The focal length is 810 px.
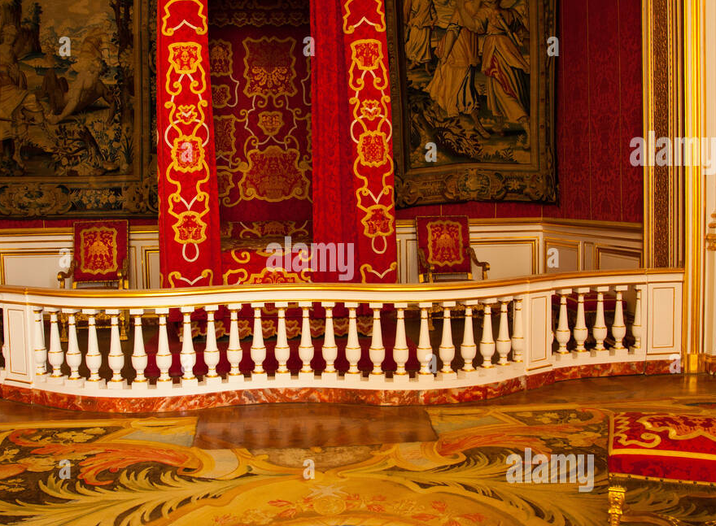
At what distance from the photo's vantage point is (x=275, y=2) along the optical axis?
7.29 meters

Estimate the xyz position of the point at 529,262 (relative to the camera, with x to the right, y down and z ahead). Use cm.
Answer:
(166, 0, 803)

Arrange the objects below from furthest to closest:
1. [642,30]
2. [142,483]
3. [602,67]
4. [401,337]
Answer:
1. [602,67]
2. [642,30]
3. [401,337]
4. [142,483]

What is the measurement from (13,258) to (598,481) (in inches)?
231

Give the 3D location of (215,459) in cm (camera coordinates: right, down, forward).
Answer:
(-67, 93, 378)

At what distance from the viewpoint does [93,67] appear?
24.3 feet

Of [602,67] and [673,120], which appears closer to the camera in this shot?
[673,120]

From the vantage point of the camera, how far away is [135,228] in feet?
24.9

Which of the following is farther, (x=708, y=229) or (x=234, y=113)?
(x=234, y=113)

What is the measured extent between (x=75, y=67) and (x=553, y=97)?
14.5ft

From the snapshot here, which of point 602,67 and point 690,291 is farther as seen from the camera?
point 602,67

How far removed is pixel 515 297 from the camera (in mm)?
5073

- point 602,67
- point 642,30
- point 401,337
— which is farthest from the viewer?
point 602,67

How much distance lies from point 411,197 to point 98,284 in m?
3.04

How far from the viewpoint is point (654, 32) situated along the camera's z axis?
5.76 meters

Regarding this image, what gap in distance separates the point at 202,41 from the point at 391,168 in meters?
1.64

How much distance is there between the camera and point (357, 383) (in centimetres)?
481

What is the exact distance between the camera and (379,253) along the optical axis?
6.04m

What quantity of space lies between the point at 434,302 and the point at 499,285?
1.39 feet

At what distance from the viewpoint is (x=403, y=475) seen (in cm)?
358

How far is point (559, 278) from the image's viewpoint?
5.23 metres

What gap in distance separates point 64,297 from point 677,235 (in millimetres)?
3962

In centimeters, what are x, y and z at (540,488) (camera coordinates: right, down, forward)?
(76, 94, 339)
